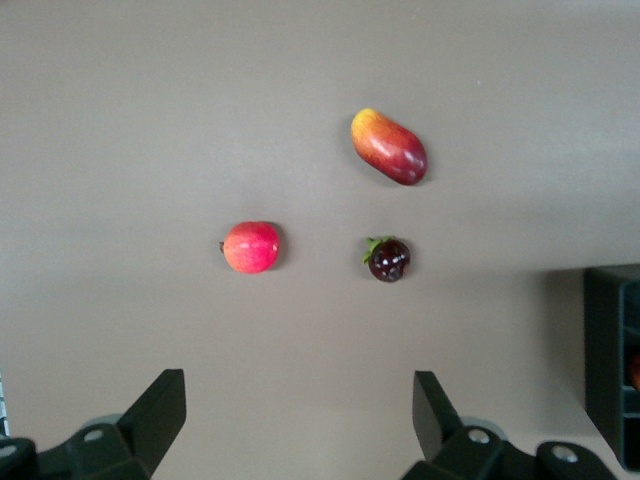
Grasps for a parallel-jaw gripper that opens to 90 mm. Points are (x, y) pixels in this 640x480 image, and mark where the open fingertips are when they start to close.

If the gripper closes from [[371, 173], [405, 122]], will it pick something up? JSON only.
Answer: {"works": true}

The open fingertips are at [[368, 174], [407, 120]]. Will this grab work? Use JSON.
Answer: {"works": true}

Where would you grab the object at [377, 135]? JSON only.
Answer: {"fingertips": [[370, 174], [406, 121]]}

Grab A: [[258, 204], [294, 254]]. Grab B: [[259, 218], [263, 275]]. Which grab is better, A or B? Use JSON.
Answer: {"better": "B", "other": "slips"}

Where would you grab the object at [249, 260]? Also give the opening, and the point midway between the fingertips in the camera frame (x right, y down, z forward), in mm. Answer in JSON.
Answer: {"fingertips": [[240, 218], [266, 274]], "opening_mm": 90, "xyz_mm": [-101, 4, 567]}

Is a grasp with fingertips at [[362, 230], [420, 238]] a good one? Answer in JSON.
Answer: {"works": false, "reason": "slips"}

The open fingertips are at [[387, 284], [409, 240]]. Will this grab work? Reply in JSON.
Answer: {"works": true}

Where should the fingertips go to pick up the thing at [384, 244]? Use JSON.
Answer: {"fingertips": [[356, 259], [416, 258]]}

